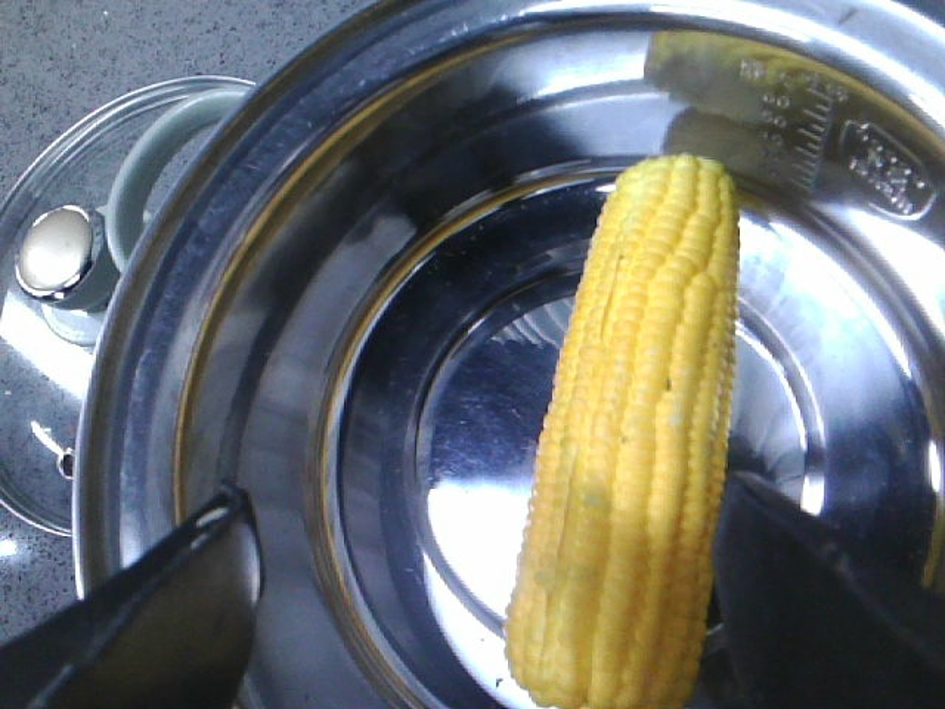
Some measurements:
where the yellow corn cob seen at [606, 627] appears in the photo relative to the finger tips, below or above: Below.
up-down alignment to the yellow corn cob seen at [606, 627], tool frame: Down 4.9 cm.
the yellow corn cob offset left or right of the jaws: Right 2.9 cm.
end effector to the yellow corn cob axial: 3.4 cm.
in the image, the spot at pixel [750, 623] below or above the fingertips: Below.
